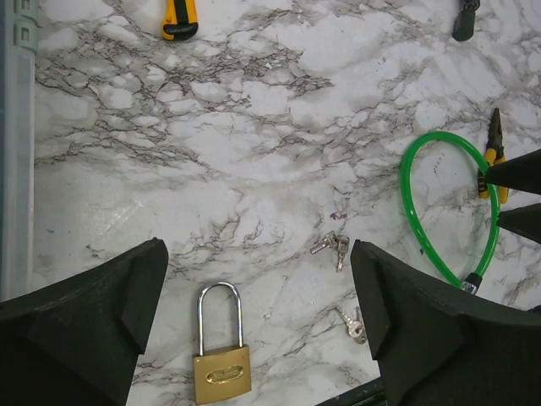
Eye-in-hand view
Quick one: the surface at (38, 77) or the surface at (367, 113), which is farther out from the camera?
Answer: The farther one is the surface at (367, 113).
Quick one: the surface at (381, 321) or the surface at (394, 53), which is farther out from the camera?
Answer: The farther one is the surface at (394, 53).
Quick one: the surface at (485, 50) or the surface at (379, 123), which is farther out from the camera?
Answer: The farther one is the surface at (485, 50).
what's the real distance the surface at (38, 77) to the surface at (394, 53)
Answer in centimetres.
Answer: They're about 44.3 cm apart.
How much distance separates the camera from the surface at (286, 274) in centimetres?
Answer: The camera is 37.6 cm from the surface at (286, 274).
